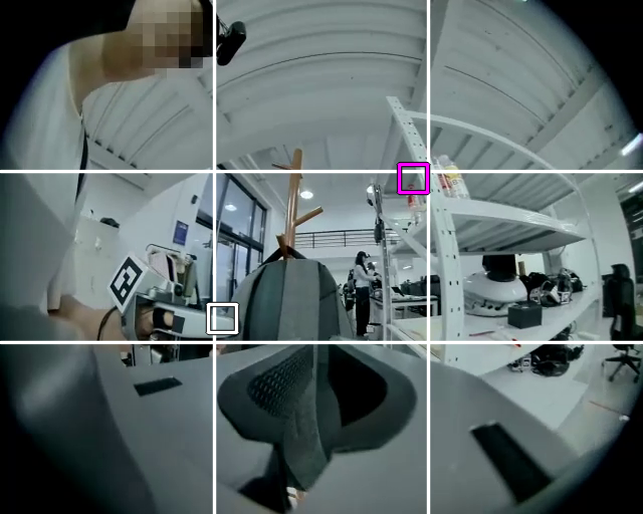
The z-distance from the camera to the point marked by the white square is 14.7 cm.
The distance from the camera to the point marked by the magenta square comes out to 77.1 cm.
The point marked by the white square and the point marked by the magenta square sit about 107.2 cm from each other.
